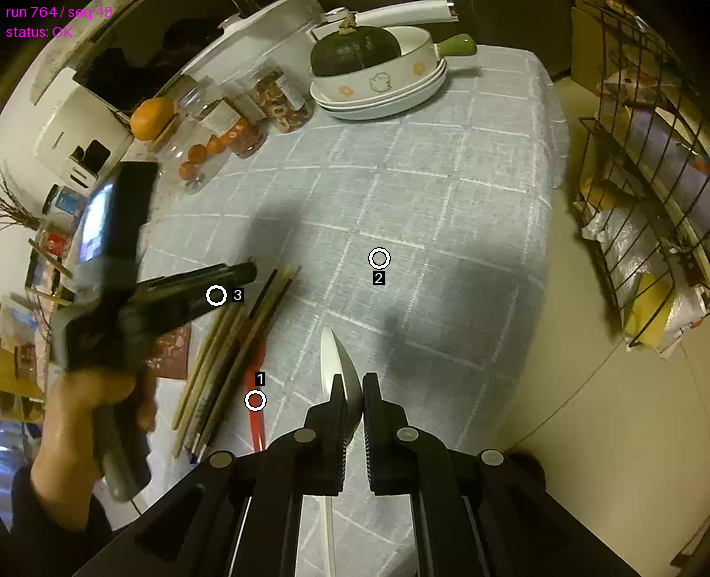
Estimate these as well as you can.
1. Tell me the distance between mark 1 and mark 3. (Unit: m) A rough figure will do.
The distance from mark 1 to mark 3 is 0.12 m.
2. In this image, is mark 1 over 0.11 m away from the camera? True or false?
true
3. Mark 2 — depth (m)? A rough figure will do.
From where the picture was taken, mark 2 is about 0.22 m away.
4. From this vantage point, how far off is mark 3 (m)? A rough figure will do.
Along the camera's viewing axis, mark 3 is 0.15 m out.
